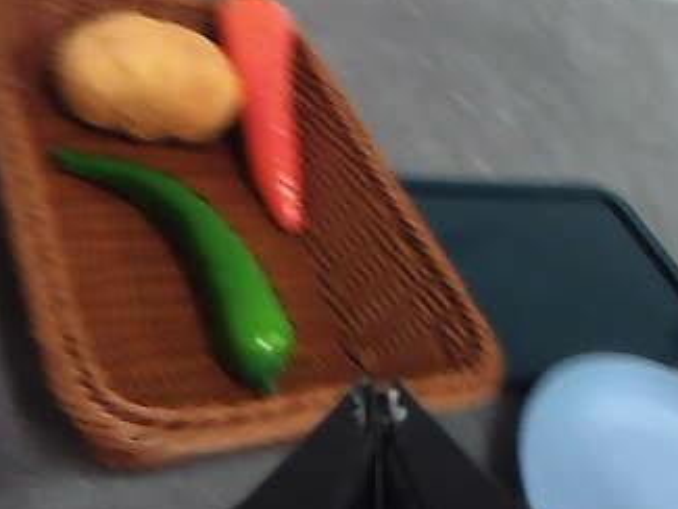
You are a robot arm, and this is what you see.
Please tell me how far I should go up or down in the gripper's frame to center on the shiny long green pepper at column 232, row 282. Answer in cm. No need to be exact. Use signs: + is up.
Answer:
-10
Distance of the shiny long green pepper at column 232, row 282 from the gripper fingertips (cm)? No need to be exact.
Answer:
28
